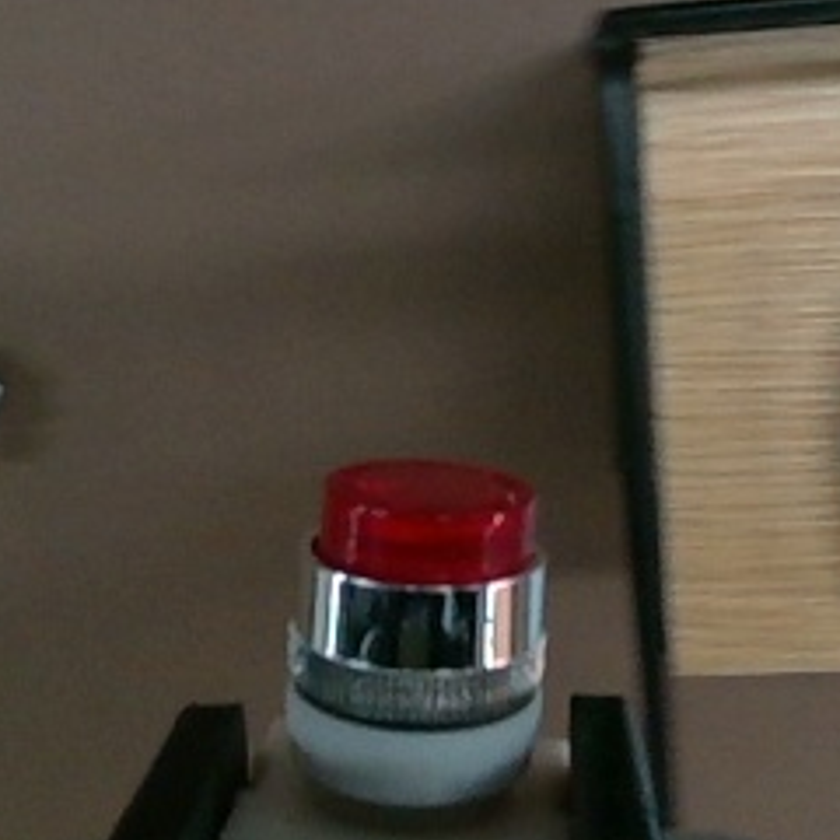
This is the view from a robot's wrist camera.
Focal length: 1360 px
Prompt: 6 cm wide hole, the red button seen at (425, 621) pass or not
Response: yes

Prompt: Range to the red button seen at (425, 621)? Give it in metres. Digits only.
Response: 0.144

